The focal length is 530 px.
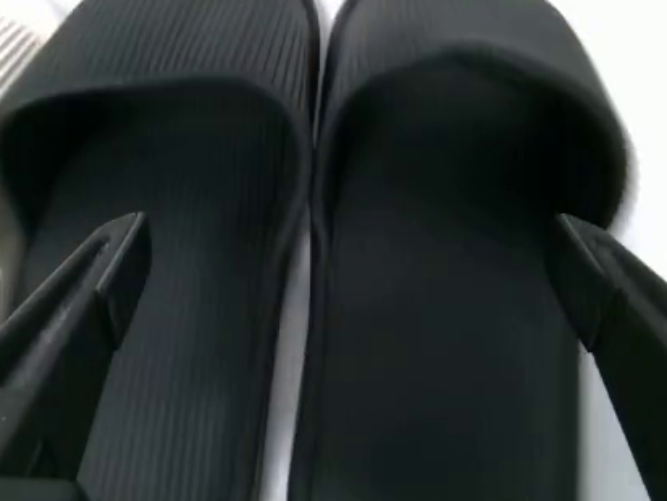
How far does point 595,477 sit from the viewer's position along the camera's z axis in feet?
0.624

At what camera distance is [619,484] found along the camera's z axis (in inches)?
7.48

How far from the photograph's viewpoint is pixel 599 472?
0.191 meters

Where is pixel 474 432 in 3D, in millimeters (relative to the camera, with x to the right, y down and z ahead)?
(49, 64, 186)

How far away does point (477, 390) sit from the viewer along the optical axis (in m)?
0.189

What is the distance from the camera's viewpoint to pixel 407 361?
19.0cm

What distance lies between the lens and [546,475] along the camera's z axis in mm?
183

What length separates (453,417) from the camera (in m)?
0.187

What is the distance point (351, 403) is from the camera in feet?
0.609

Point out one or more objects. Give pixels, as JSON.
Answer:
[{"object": "black slippers", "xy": [318, 291]}]
